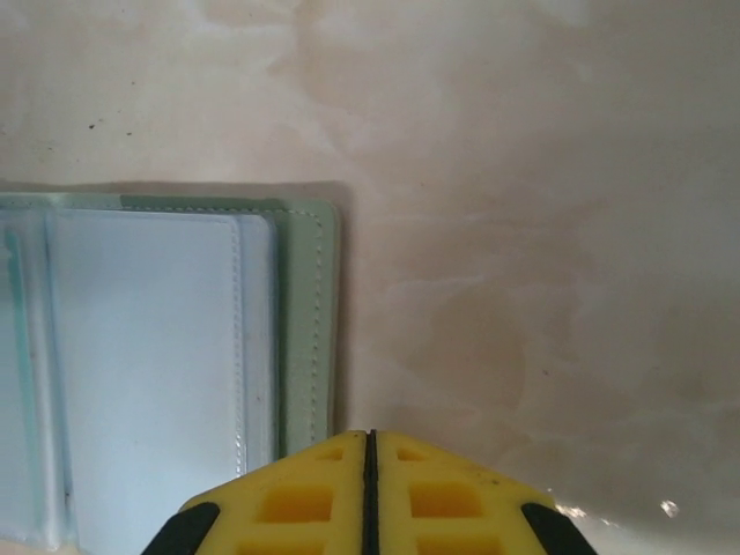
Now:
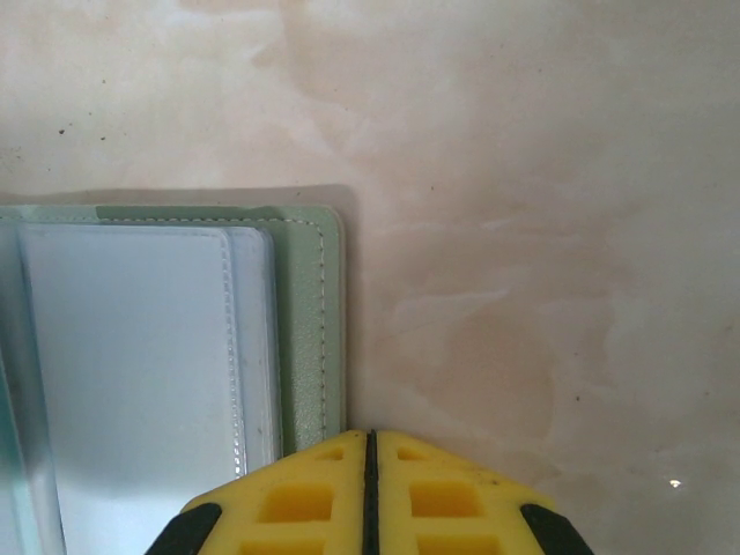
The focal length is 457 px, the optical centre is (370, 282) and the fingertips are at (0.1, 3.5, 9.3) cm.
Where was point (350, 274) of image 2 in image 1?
[345, 260]
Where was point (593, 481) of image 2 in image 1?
[559, 447]
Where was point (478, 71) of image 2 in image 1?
[465, 83]
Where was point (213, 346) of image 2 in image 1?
[219, 324]
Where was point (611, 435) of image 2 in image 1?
[574, 406]
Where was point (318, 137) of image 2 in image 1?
[323, 137]
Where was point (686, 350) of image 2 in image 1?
[638, 331]
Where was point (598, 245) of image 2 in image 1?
[565, 237]
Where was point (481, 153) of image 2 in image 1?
[465, 154]
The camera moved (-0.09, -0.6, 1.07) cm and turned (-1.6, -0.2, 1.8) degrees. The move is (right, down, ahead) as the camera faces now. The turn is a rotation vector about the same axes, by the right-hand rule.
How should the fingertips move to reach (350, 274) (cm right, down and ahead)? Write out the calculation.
In image 1: (345, 260)
Lens distortion: small
With the camera's turn undone = (345, 260) rotated by (1.6, 0.2, -1.8) degrees = (346, 248)
Shift in y = 248 - 274 = -26 px
Pixels from centre = 248 - 282 = -34 px
Depth = (focal length × move down - pixels from centre × move ahead) / shift = (457 × (-0.6) - (-34) × 1.07) / (-26) = (-274.2 - (-36.38)) / (-26) = -237.82 / (-26) = 9.1 cm
Right of the camera = (x - centre x) × depth / focal length = (350 - 370) × 9.1 / 457 = -0.4 cm
Down from the camera = (y - centre y) × depth / focal length = (274 - 282) × 9.1 / 457 = -0.2 cm
From the fingertips = (right, down, depth) - fingertips = (-0.4, -0.2, 9.1) - (0.1, 3.5, 9.3) = (-0.5, -3.7, -0.2) cm
Is that point where the fingertips would close? no
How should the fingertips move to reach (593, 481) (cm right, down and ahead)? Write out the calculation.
In image 1: (559, 447)
Lens distortion: small
With the camera's turn undone = (559, 447) rotated by (1.6, 0.2, -1.8) degrees = (564, 427)
Shift in y = 427 - 481 = -54 px
Pixels from centre = 427 - 282 = 145 px
Depth = (focal length × move down - pixels from centre × move ahead) / shift = (457 × (-0.6) - 145 × 1.07) / (-54) = (-274.2 - 155.15) / (-54) = -429.35 / (-54) = 8.0 cm
Right of the camera = (x - centre x) × depth / focal length = (593 - 370) × 8.0 / 457 = 3.9 cm
Down from the camera = (y - centre y) × depth / focal length = (481 - 282) × 8.0 / 457 = 3.5 cm
From the fingertips = (right, down, depth) - fingertips = (3.9, 3.5, 8.0) - (0.1, 3.5, 9.3) = (3.8, 0.0, -1.3) cm
Is that point where the fingertips would close? maybe
